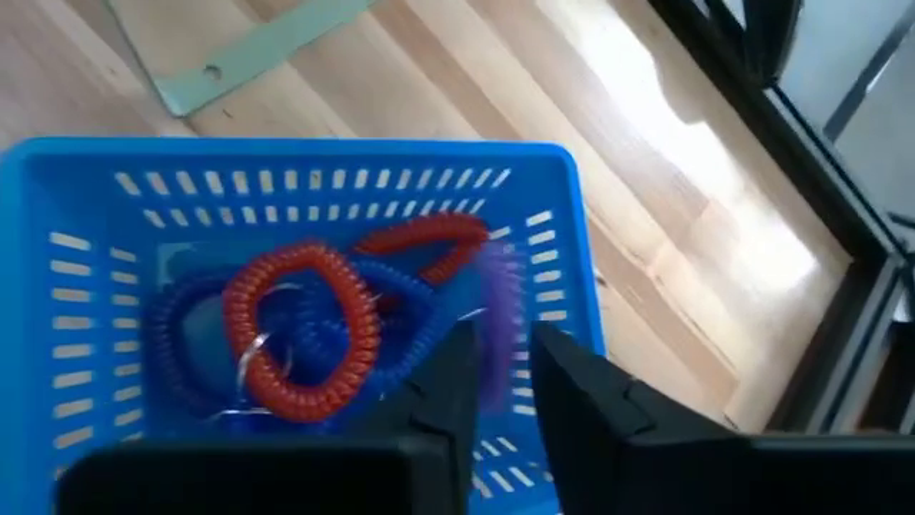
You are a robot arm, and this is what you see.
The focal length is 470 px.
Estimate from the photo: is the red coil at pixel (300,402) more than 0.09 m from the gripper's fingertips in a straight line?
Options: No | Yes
No
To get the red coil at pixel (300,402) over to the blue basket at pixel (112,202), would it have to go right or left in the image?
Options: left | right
left
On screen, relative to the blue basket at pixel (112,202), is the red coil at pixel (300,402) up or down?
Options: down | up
down
